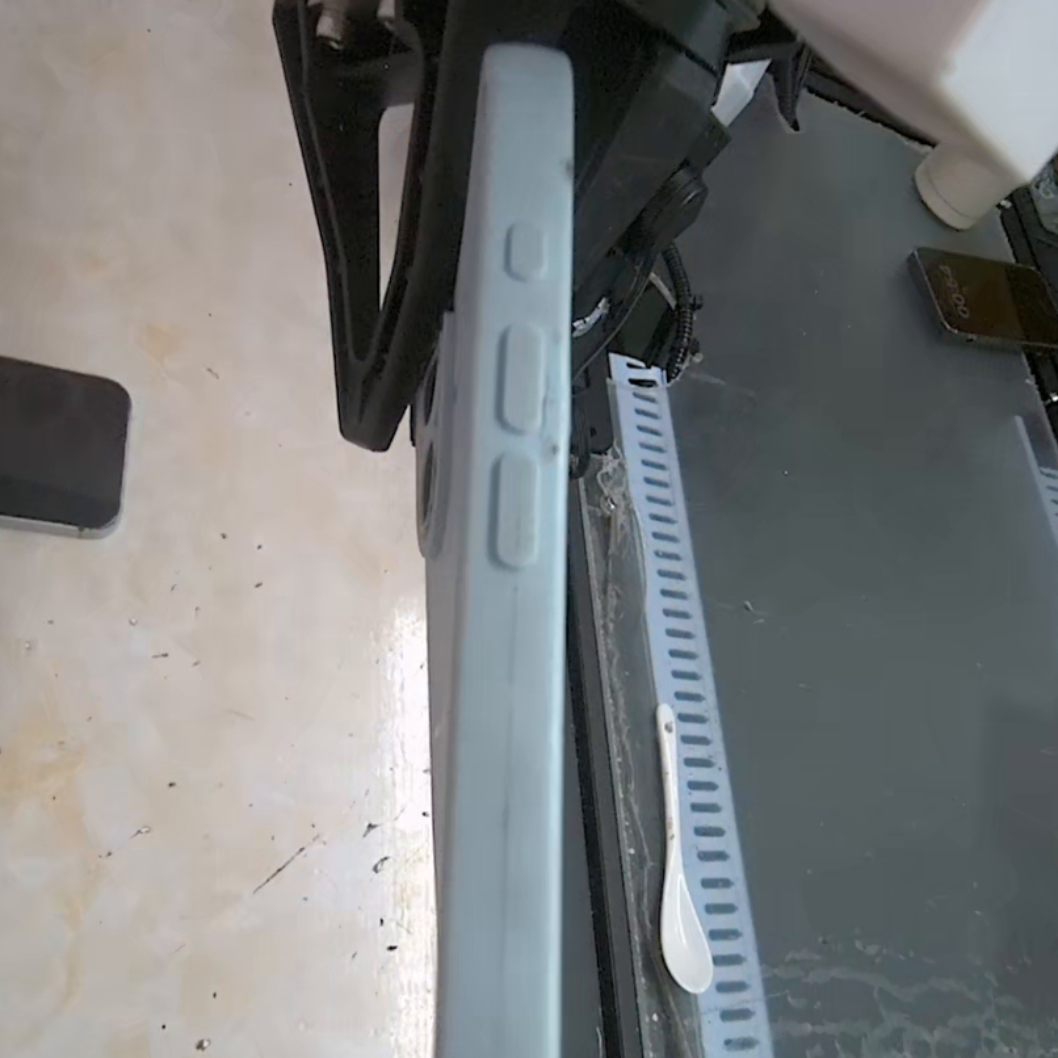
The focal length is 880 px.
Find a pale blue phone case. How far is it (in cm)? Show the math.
Location: (499, 700)
Edge pixels: (431, 743), (564, 745)
Apparent span = √((564 − 431)² + (745 − 743)²) = 133 px
True span ≈ 1.2 cm
Distance from the camera = focal length × true span ÷ apparent span = 880 × 1.2 ÷ 133 = 7.9 cm
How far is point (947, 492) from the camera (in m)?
0.62
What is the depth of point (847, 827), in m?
0.47
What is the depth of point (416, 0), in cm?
13.8
